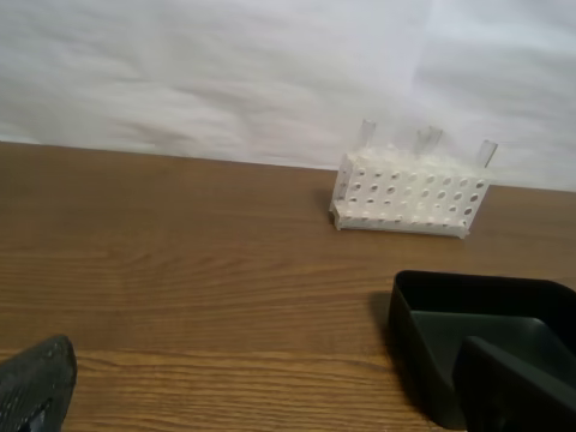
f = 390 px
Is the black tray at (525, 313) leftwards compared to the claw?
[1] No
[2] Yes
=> 1
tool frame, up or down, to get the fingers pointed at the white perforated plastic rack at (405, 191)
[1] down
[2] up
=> 1
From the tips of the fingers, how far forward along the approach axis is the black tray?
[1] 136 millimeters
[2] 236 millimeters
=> 2
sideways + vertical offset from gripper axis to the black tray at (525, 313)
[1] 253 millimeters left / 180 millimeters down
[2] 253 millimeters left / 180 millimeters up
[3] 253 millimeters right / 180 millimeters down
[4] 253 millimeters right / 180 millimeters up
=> 3
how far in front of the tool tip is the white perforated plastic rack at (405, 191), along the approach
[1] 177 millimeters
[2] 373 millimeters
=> 2
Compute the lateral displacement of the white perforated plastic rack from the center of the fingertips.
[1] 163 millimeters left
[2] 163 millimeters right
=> 2
